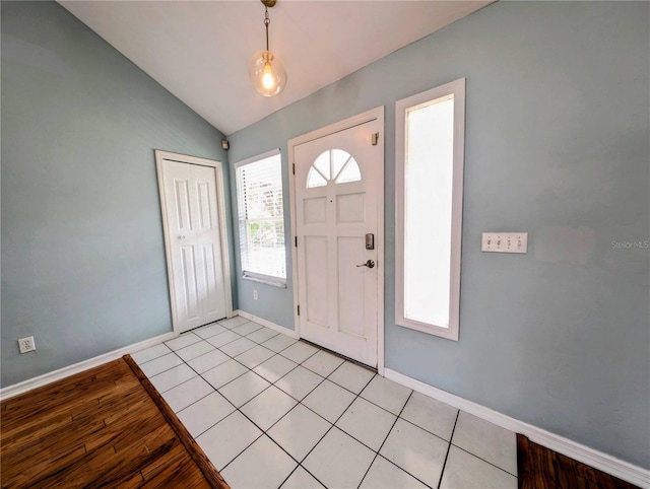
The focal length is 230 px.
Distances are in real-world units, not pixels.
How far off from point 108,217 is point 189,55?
1.70 metres

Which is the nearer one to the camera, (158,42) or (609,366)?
(609,366)

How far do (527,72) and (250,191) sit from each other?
2651mm

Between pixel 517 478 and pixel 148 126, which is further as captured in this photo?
pixel 148 126

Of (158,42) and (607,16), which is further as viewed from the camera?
(158,42)

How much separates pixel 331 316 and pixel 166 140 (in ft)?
8.52

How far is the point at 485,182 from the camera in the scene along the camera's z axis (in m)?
1.37

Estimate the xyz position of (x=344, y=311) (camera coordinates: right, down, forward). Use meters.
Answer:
(0.18, 0.62, 2.10)

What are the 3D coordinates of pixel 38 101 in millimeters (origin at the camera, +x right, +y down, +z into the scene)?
(-2328, -1158, 1853)

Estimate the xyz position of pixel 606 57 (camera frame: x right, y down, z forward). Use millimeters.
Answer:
(1303, -866, 1056)

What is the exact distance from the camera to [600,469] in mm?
1160

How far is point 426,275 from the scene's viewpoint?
1.67 m

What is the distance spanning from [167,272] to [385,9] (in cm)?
303

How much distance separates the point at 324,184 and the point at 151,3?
188 centimetres

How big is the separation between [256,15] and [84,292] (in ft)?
9.03

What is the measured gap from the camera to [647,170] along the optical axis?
1014mm

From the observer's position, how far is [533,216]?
126 cm

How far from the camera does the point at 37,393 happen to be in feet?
6.05

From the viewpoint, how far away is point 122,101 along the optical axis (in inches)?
88.2

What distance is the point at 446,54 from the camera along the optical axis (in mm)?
1435

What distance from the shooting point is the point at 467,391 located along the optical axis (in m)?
1.52

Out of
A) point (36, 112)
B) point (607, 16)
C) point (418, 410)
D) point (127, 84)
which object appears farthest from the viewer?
point (127, 84)

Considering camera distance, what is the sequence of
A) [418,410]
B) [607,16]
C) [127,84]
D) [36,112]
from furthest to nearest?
[127,84] > [36,112] > [418,410] > [607,16]
